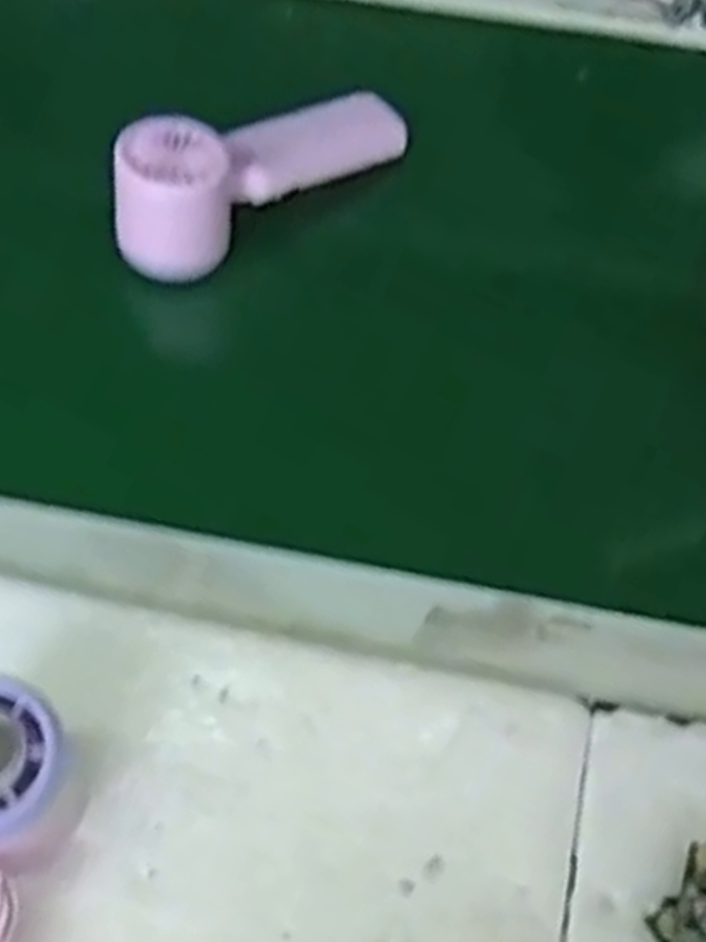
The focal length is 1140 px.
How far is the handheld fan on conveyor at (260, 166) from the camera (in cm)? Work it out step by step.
Opposite edges: (113, 185), (405, 152)
Real span ~ 15.1 cm
Apparent span = sqrt((405 - 113)**2 + (185 - 152)**2) = 294 px
Distance from the camera = focal length * real span / apparent span = 1140 * 15.1 / 294 = 58.6 cm
